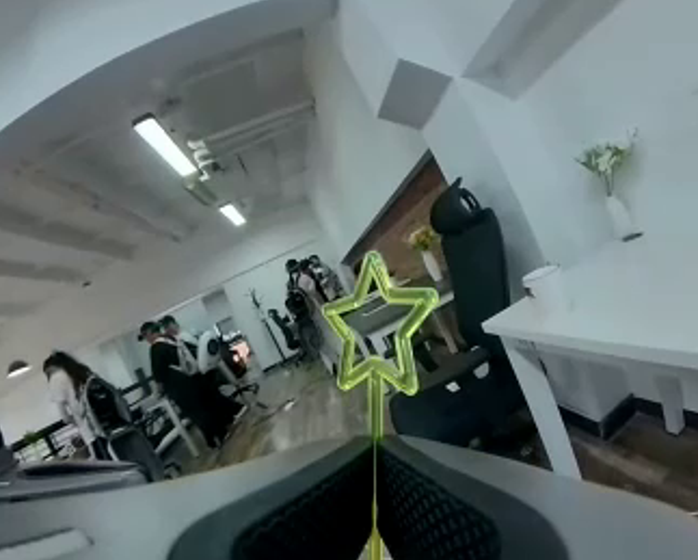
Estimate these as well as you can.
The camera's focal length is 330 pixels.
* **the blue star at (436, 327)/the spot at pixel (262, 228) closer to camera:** Not found
